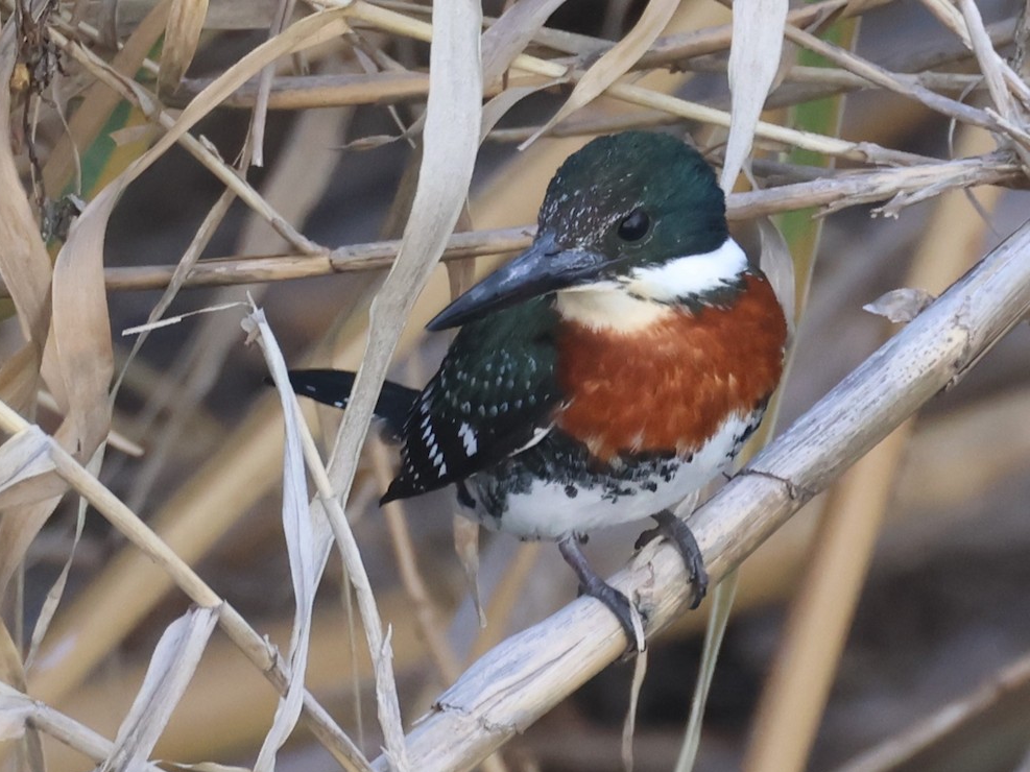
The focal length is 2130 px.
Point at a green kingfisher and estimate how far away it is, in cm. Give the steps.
Position in the image: (596, 361)
Edge pixels: (479, 519), (719, 188)
Apparent size = sqrt((719 - 479)^2 + (519 - 188)^2) = 409 px
Real size: about 9.9 cm
Distance from the camera = focal length * real size / apparent size = 2130 * 9.9 / 409 = 51.6 cm
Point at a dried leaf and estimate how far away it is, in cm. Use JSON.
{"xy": [4, 192], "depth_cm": 41.0}
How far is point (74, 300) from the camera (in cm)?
40.5
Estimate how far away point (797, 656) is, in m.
0.534
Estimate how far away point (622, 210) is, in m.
0.485
